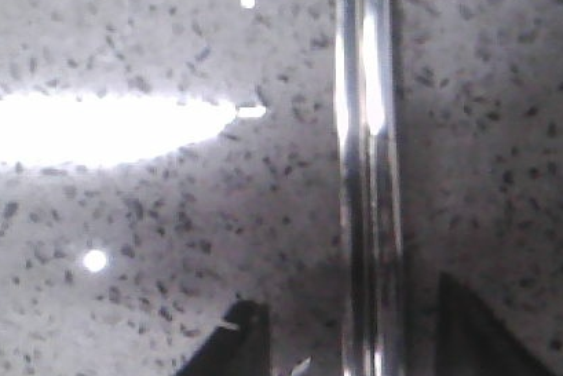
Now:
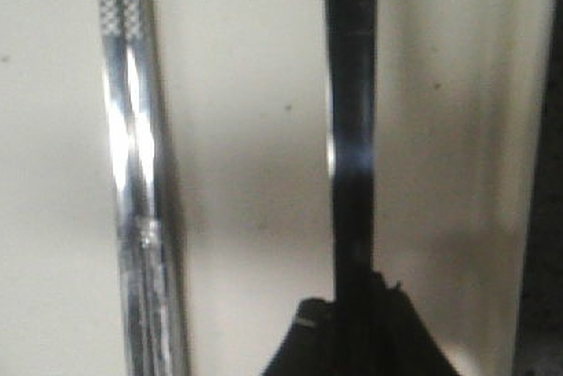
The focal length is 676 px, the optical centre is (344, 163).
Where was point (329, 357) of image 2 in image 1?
on the gripper
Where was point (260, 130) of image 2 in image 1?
out of view
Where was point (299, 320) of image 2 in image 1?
on the gripper
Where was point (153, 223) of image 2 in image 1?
out of view
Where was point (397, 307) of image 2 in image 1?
on the gripper
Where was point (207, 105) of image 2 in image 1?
out of view
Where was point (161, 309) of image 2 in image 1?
out of view
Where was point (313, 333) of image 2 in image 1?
on the gripper
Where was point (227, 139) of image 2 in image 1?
out of view
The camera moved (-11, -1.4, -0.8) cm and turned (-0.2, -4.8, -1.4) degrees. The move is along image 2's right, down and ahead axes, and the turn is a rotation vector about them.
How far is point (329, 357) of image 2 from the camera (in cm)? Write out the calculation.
Same point in image 1: it moves with the camera, so can't triangulate
Depth by eye ≈ 9.2 cm
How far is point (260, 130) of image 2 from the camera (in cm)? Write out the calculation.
Same point in image 1: out of view, so can't triangulate
Depth by eye ≈ 13.3 cm
